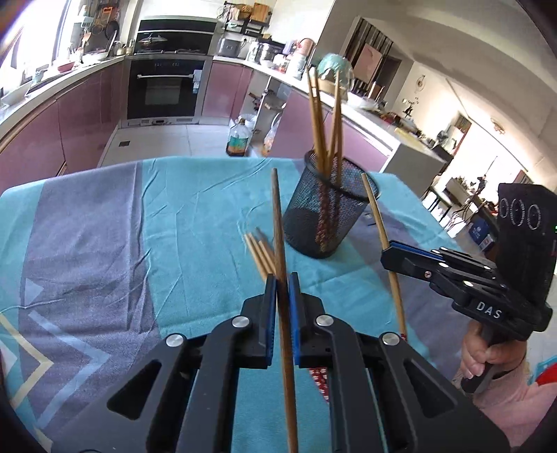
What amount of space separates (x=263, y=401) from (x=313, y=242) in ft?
0.533

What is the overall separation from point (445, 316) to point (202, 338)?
0.334 metres

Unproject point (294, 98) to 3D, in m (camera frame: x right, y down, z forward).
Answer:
(0.085, -0.760, 1.125)

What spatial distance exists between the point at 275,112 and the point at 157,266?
1.639m

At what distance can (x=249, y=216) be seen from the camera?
25.2cm

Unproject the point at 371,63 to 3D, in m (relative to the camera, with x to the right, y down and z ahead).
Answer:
(1.554, -2.732, 2.603)

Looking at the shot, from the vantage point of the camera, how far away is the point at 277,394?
0.409 feet

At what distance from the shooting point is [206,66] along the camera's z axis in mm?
1548

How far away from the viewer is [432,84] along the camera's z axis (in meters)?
3.165

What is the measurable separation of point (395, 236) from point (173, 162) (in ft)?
1.203

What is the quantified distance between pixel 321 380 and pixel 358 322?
76 mm

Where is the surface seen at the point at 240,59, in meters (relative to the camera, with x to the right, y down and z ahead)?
(-0.403, -1.672, 1.670)

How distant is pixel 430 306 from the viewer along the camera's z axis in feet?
0.773

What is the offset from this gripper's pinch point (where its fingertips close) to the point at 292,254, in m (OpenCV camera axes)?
(0.014, -0.002, 0.101)

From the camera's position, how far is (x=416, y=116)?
3.735 meters

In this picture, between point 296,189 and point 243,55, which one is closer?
point 296,189

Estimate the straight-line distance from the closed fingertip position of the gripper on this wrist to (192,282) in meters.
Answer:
0.087

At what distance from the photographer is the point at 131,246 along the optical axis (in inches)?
6.66

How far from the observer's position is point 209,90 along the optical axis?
176.9cm

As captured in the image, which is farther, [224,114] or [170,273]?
[224,114]

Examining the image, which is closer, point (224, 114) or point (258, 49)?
point (258, 49)

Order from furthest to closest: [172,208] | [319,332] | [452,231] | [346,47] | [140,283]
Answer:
[452,231]
[346,47]
[172,208]
[140,283]
[319,332]

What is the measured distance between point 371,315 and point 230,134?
170.7cm

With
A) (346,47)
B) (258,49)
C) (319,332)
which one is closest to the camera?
(319,332)

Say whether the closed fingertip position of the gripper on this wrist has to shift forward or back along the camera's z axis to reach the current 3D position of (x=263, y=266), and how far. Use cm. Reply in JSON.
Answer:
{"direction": "forward", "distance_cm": 7.7}

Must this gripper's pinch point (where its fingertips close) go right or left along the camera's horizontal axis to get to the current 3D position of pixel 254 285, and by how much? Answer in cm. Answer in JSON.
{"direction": "left", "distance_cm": 2.3}

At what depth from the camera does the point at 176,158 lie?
26.8 cm
